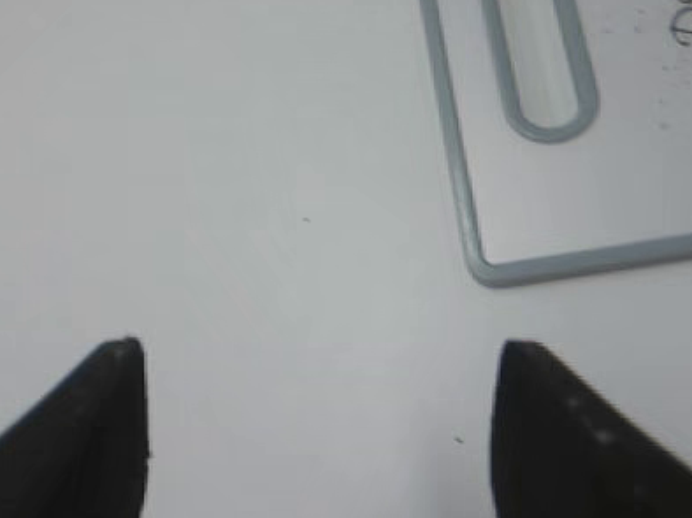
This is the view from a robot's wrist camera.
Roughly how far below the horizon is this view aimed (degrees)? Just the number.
74
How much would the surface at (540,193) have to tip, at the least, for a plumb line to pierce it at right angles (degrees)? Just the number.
1
